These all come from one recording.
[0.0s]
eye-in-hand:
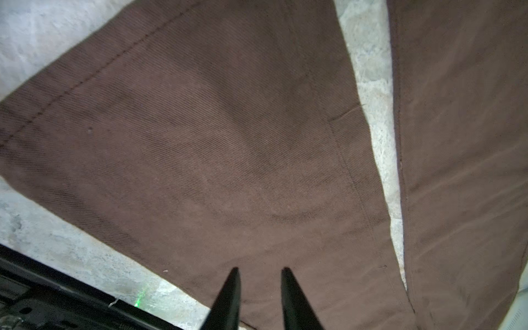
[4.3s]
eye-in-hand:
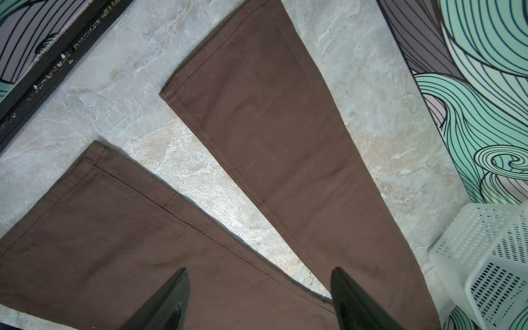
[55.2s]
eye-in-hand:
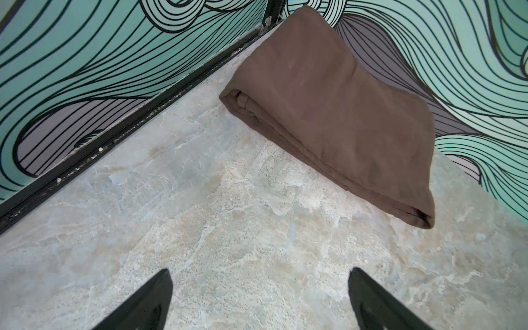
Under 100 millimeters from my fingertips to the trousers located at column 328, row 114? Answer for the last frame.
No.

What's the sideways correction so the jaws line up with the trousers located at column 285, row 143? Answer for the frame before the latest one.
Right 47 millimeters.

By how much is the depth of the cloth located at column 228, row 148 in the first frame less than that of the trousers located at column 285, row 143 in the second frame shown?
180 millimeters.

